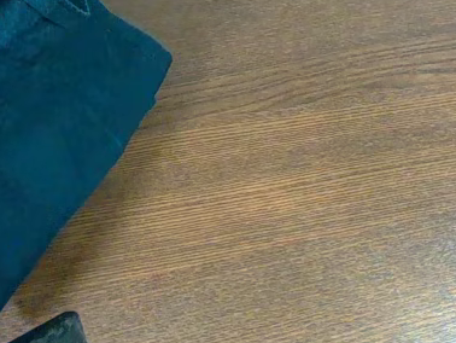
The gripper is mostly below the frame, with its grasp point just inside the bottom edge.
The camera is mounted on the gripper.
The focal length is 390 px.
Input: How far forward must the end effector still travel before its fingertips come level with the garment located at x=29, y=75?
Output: 12.1 centimeters
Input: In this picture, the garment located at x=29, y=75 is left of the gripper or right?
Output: Left
